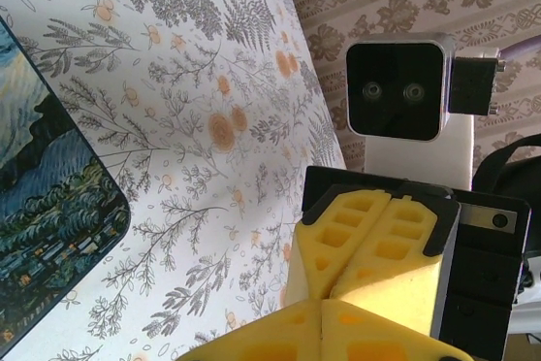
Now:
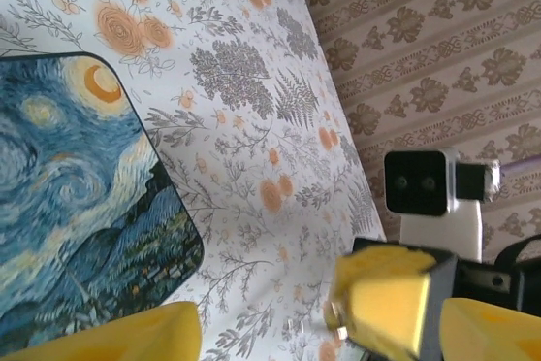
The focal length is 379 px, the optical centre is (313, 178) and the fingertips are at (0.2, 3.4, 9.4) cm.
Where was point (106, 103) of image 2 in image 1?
out of view
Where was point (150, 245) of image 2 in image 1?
[45, 214]
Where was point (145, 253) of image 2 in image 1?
[38, 227]
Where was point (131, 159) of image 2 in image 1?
[1, 93]
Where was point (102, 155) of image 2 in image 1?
out of view
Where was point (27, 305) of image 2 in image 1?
out of view
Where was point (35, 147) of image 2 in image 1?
out of view
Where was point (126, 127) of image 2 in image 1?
out of view
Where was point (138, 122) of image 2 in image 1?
[7, 36]
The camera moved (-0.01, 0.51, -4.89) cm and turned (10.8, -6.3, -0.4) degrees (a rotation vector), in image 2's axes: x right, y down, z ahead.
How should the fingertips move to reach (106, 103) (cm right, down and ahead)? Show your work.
Same point in image 1: out of view, so can't triangulate
Depth by eye: about 19.0 cm
Right of the camera = (x - centre x) * depth / focal length = (106 - 313) * 19.0 / 379 = -10.4 cm
Down from the camera = (y - centre y) * depth / focal length = (103 - 178) * 19.0 / 379 = -3.8 cm
From the fingertips = (right, down, depth) - fingertips = (-10.4, -3.8, 19.0) - (0.2, 3.4, 9.4) = (-10.6, -7.2, 9.6) cm
Between the fingers? no
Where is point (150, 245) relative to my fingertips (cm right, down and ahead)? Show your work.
Same point in image 1: (45, 214)
Lens distortion: small
With the camera's turn undone = (45, 214) rotated by (-10.8, 6.3, 0.4) degrees = (95, 282)
Shift in x = 95 - 150 = -55 px
Pixels from centre = 95 - 313 = -218 px
Depth = (focal length * move right - pixels from centre * move ahead) / shift = (379 * (-0.01) - (-218) * (-4.89)) / (-55) = (-3.79 - 1066.02) / (-55) = -1069.81 / (-55) = 19.5 cm
Right of the camera = (x - centre x) * depth / focal length = (150 - 313) * 19.5 / 379 = -8.4 cm
Down from the camera = (y - centre y) * depth / focal length = (245 - 178) * 19.5 / 379 = 3.4 cm
From the fingertips = (right, down, depth) - fingertips = (-8.4, 3.4, 19.5) - (0.2, 3.4, 9.4) = (-8.6, 0.0, 10.1) cm
Between the fingers? no
